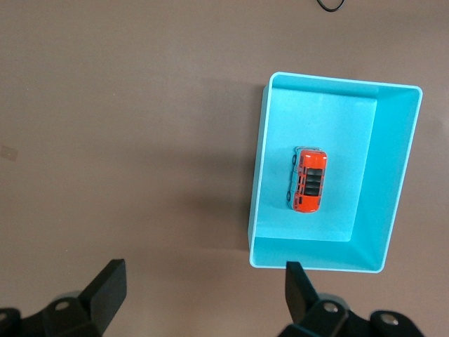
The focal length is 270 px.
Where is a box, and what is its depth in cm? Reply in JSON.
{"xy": [336, 119], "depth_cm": 51.8}
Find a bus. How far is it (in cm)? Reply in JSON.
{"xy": [309, 180], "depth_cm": 48.1}
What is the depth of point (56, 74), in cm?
47.9
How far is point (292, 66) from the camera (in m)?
0.496
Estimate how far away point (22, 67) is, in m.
0.474
